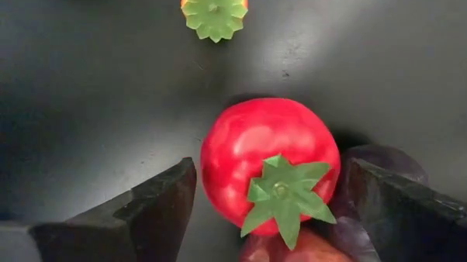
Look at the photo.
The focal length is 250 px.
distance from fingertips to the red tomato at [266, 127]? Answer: Approx. 2 centimetres.
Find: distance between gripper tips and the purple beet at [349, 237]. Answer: Approx. 6 centimetres.
